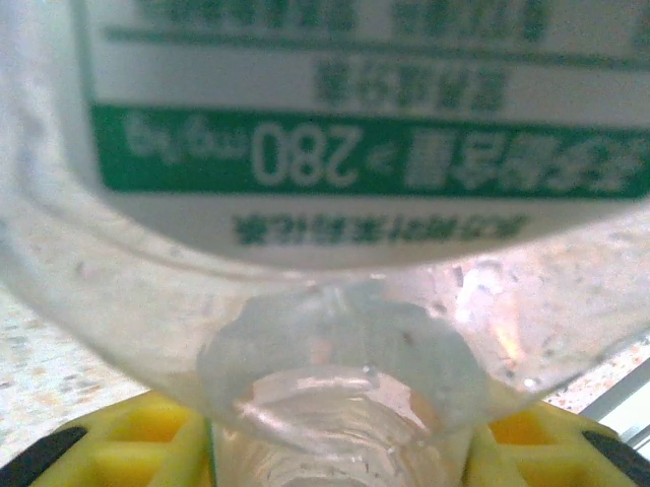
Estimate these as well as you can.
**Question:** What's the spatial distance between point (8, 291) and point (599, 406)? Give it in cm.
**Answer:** 18.7 cm.

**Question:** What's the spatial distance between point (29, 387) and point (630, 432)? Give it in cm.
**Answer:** 19.4 cm.

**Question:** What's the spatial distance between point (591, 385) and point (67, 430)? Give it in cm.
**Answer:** 14.6 cm.

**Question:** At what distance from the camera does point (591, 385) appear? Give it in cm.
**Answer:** 12.8 cm.

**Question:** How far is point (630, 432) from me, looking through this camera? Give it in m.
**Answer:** 0.130 m.

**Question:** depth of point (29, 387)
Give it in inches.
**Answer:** 4.8 in.

